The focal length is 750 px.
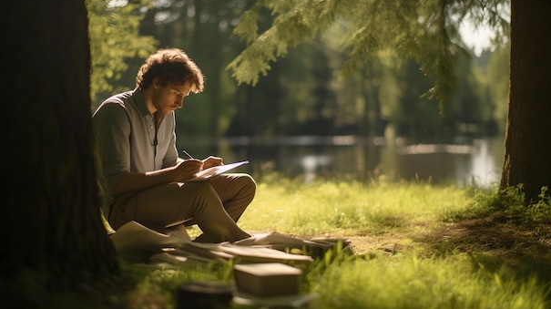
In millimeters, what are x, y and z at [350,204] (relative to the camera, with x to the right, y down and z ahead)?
(815, 546, 8226)

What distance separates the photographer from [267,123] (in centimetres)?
5559

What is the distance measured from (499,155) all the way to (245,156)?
28.6 ft

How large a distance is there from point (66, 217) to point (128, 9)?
32.0 feet

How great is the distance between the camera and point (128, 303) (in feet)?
9.87

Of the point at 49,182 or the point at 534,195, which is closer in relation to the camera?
the point at 49,182

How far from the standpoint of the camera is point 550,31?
688cm

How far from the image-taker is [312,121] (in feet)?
227

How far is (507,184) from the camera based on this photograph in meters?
7.13

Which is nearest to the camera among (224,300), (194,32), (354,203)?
(224,300)

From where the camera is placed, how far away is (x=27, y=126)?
3107 mm

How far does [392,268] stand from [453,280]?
33 centimetres

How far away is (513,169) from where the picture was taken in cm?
705

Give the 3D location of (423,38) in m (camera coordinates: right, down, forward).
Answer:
(1.58, -1.23, 8.04)

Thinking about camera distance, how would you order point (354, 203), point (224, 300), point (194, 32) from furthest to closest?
1. point (194, 32)
2. point (354, 203)
3. point (224, 300)

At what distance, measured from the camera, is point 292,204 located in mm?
8422

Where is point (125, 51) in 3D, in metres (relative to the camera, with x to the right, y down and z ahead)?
(-2.64, -1.81, 13.28)

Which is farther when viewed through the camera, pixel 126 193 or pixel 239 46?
pixel 239 46

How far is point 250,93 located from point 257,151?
19.4 meters

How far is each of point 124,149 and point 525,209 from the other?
369 cm

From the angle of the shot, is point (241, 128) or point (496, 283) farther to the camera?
point (241, 128)

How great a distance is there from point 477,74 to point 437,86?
2354 inches

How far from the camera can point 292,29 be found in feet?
29.1
